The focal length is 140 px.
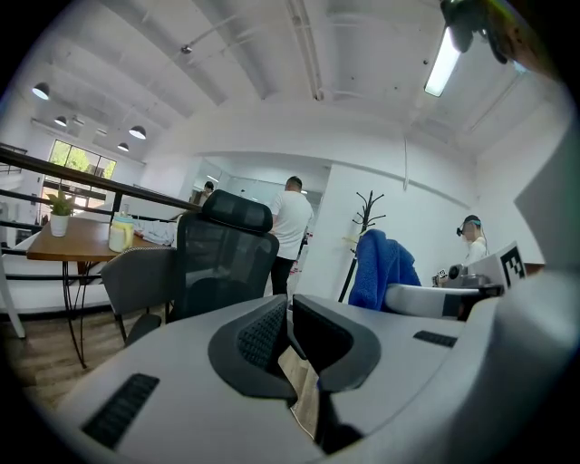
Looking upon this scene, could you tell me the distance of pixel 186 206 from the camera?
1233 mm

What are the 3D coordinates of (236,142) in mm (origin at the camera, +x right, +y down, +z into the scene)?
(-1008, -1670, 2281)

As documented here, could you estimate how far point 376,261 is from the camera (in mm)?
112

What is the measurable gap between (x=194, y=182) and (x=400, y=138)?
462.4 cm

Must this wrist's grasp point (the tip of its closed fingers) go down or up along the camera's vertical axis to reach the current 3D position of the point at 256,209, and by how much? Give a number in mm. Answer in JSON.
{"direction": "up", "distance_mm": 161}

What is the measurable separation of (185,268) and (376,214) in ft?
6.322

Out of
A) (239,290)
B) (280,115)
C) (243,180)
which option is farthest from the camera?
(243,180)

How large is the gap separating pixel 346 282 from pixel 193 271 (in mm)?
1424

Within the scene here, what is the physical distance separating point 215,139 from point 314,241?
9.831ft

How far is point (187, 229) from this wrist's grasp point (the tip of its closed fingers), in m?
0.630

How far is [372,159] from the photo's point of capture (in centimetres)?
157.8

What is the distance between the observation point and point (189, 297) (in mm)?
552

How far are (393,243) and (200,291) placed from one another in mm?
776

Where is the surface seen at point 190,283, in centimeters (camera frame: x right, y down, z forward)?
(-47.2, 26.1, 55.5)

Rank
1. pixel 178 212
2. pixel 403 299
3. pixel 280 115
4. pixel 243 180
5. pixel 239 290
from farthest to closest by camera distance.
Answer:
1. pixel 243 180
2. pixel 178 212
3. pixel 280 115
4. pixel 239 290
5. pixel 403 299

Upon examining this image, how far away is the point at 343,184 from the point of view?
1.713 m

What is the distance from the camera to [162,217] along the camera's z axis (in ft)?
8.982

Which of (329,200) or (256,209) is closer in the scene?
(256,209)

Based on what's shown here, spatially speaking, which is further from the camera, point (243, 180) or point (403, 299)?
point (243, 180)

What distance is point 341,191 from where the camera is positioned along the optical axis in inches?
67.55

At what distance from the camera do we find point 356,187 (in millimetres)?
1658

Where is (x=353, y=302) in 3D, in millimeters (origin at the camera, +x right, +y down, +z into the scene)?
(57, 64, 105)

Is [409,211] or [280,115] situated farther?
[280,115]

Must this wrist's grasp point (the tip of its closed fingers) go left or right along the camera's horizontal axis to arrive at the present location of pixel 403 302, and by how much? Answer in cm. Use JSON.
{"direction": "right", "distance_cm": 9.2}

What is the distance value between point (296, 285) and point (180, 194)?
3652 mm

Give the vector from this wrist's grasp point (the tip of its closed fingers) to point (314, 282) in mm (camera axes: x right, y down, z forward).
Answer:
(327, 644, 1609)

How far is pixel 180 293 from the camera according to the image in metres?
0.531
